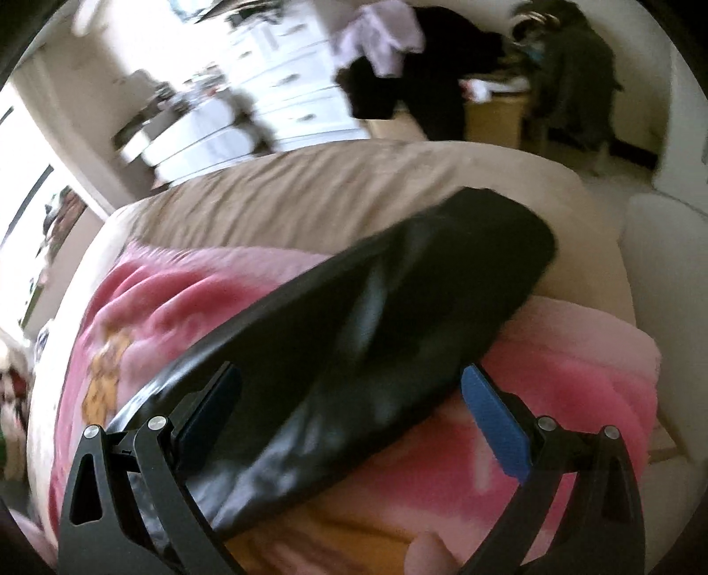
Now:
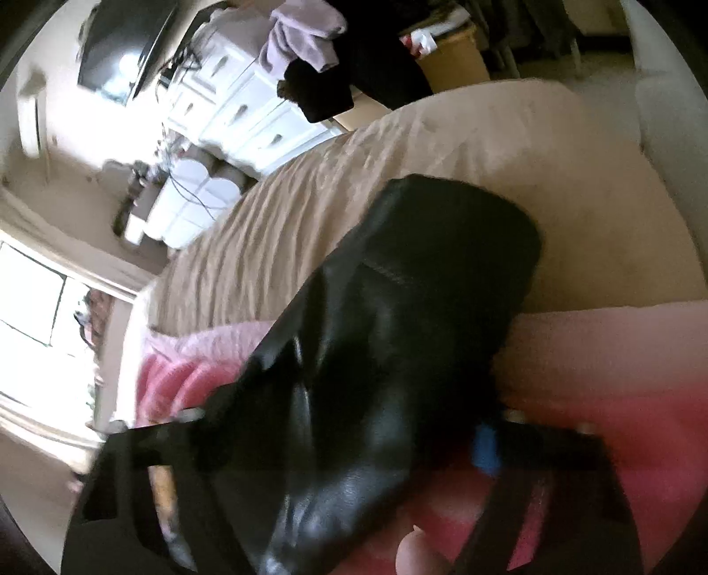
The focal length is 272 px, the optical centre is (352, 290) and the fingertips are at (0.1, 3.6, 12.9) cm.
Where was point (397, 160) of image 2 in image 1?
[448, 177]
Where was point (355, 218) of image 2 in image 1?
[405, 201]
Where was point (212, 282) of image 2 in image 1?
[237, 210]
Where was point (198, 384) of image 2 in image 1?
[201, 292]
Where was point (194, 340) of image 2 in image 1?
[203, 253]
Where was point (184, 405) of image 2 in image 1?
[177, 310]
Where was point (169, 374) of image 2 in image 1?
[158, 280]
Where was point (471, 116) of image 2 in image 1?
[508, 169]
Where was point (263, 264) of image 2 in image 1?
[307, 209]
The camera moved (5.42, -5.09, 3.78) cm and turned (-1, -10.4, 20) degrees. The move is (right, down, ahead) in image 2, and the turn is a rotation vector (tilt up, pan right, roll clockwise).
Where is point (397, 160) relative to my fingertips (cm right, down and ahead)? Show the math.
In image 1: (448, 177)
Lens distortion: large, but it has little effect on this depth
With the camera's turn undone = (448, 177) rotated by (1, 10.4, -20) degrees = (457, 126)
Disparity in x = 457 − 397 = 60 px
Pixels from centre = 457 − 352 = 105 px
Depth = (focal length × move right − pixels from centre × move ahead) / disparity = (272 × 5.42 − 105 × 3.78) / 60 = (1474.24 − 396.9) / 60 = 1077.34 / 60 = 18.0 cm
Right of the camera ≈ 3.2 cm
Down from the camera ≈ -9.5 cm
Offset = (right, down, depth) − fingertips = (3.2, -9.5, 18.0) − (0.1, 3.6, 12.9) = (3.1, -13.1, 5.1) cm
Between the fingers? no
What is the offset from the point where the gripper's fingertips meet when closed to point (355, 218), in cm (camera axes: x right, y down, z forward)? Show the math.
In image 1: (405, 201)
Lens distortion: small
With the camera's turn undone = (405, 201) rotated by (1, 10.4, -20) degrees = (421, 170)
Disparity in x = 421 − 355 = 66 px
Pixels from centre = 421 − 352 = 69 px
Depth = (focal length × move right − pixels from centre × move ahead) / disparity = (272 × 5.42 − 69 × 3.78) / 66 = (1474.24 − 260.82) / 66 = 1213.42 / 66 = 18.4 cm
Right of the camera ≈ 0.2 cm
Down from the camera ≈ -5.0 cm
Offset = (right, down, depth) − fingertips = (0.2, -5.0, 18.4) − (0.1, 3.6, 12.9) = (0.1, -8.6, 5.5) cm
Between the fingers? no
